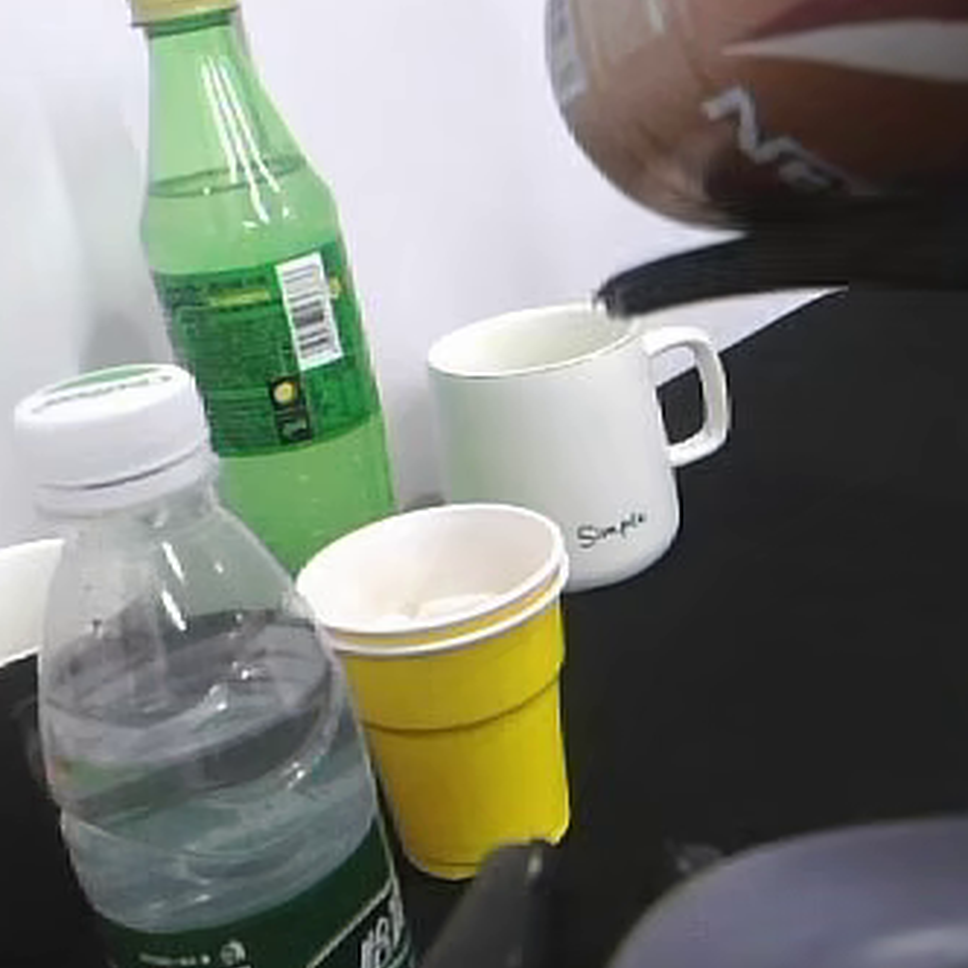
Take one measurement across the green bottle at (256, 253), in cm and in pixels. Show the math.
True size ~ 5.9 cm
Endpoints: (152, 282), (340, 230)
Apparent size = sqrt((340 - 152)**2 + (282 - 230)**2) = 195 px
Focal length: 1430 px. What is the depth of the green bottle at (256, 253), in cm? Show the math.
Depth = focal length * true size / apparent size = 1430 * 5.9 / 195 = 43.3 cm
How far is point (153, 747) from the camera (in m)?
0.256
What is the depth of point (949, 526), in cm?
52.3
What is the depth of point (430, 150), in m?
0.586
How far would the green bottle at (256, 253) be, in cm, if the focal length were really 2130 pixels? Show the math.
Depth = focal length * true size / apparent size = 2130 * 5.9 / 195 = 64.4 cm
